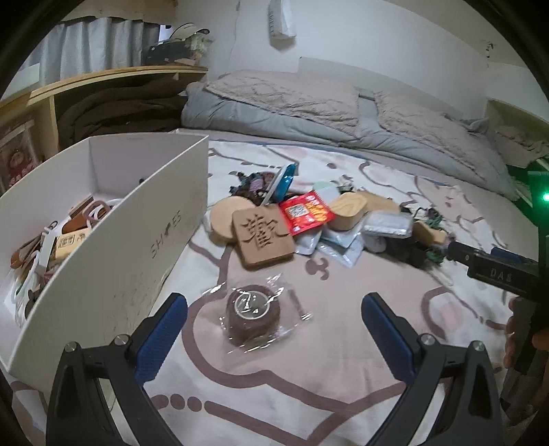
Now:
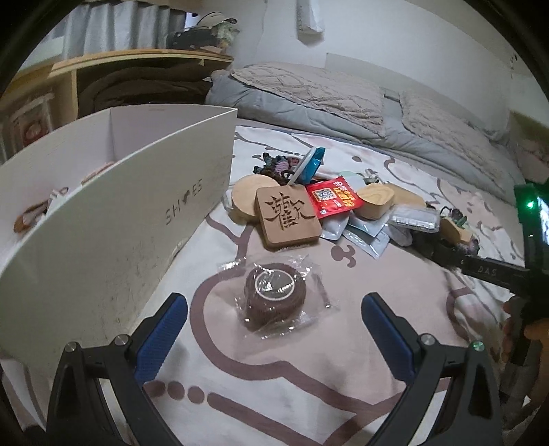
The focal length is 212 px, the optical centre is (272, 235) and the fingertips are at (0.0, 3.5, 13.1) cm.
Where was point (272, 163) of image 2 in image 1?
[246, 182]
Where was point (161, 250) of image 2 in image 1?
[150, 281]
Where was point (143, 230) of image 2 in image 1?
[133, 267]
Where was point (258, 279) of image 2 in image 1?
[237, 302]
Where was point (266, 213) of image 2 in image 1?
[243, 235]
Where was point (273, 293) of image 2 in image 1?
[251, 313]
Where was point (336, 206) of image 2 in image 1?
[308, 221]
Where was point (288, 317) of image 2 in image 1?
[266, 332]
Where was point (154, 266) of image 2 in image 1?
[146, 295]
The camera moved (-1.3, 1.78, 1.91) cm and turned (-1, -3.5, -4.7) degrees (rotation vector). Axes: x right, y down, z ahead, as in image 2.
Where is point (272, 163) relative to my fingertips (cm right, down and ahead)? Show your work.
Match in image 1: (246, 182)
Lens distortion: too large to triangulate
Estimated depth ~ 30.1 cm
Right of the camera ~ 0.0 cm
Down from the camera ~ -10.8 cm
Offset = (right, down, depth) - fingertips = (0.0, -10.8, 30.1) - (0.0, 3.5, 13.1) = (0.0, -14.3, 17.0) cm
Would closing now pinch that exact spot? no
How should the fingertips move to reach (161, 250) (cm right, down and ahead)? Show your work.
Match in image 1: (150, 281)
Lens distortion: too large to triangulate
Estimated depth ~ 15.8 cm
Right of the camera ~ -9.2 cm
Down from the camera ~ 1.2 cm
Offset = (right, down, depth) - fingertips = (-9.2, 1.2, 15.8) - (0.0, 3.5, 13.1) = (-9.2, -2.3, 2.7) cm
Would closing now pinch that exact spot? no
